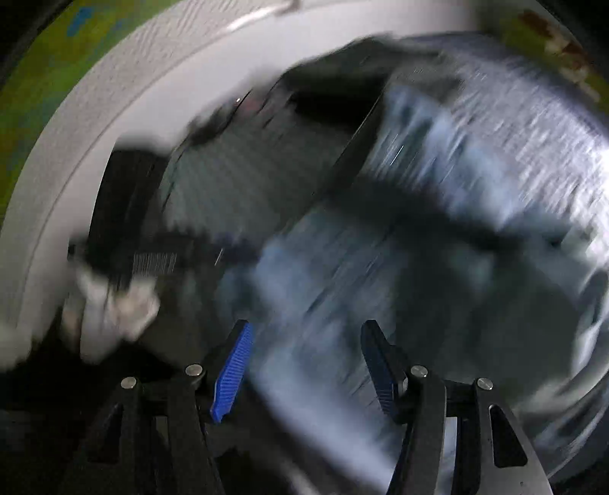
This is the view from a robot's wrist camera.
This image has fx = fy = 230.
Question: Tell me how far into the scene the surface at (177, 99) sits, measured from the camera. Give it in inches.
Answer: 16 in

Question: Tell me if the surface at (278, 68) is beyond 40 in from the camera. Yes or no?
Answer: no

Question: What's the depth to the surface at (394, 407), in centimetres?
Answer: 6 cm

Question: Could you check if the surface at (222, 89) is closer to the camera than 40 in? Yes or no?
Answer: yes

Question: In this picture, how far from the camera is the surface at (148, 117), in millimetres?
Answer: 399 mm

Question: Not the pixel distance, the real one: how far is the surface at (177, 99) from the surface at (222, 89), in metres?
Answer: 0.12 m

